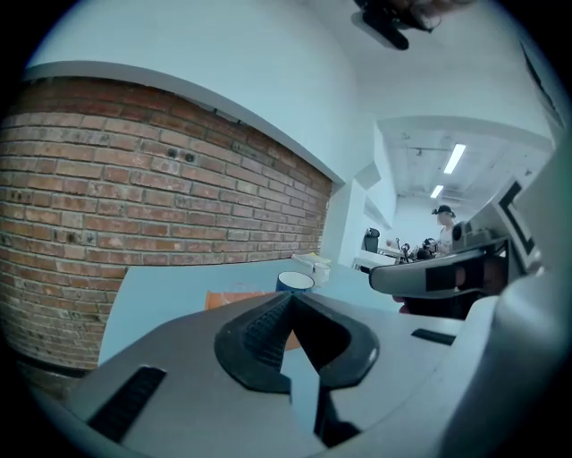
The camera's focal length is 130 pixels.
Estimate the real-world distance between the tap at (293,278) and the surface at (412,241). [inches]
no tap in this image
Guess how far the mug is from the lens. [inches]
10.0 inches
